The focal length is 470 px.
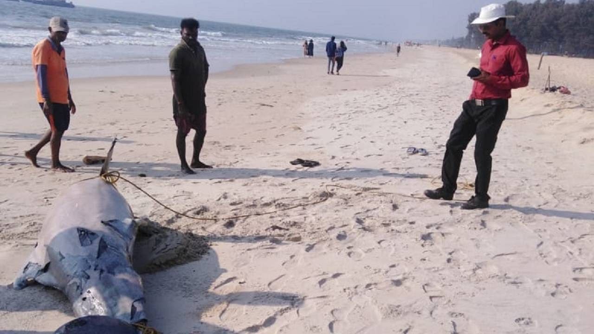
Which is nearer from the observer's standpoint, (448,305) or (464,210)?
(448,305)

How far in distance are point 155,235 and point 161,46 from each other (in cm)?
3233

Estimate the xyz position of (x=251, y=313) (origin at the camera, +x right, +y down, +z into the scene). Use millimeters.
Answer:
(-301, 965, 3125)

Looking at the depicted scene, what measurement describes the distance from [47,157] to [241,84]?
1091 cm

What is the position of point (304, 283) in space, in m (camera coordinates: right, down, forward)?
(0.05, 0.86, 3.52)

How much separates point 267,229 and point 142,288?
5.44 ft

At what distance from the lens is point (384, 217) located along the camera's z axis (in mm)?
4816

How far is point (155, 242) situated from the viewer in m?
3.85

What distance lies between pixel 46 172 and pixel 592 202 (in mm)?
6598

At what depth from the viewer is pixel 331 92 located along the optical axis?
16.0 meters

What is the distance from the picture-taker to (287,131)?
9.39 m

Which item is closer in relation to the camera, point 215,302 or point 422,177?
point 215,302

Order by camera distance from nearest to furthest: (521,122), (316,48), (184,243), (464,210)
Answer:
(184,243), (464,210), (521,122), (316,48)

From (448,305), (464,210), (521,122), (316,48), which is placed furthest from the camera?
(316,48)

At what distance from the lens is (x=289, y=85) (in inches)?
706

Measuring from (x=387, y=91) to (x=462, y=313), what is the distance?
13.8 m

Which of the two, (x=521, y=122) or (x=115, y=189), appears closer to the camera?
(x=115, y=189)

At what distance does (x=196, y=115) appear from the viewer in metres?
6.28

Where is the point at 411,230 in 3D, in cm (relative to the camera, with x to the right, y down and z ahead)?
(109, 61, 450)

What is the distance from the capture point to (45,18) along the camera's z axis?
1709 inches

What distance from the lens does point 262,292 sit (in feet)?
11.1

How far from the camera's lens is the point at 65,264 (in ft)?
10.2

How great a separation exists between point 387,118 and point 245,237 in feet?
22.8
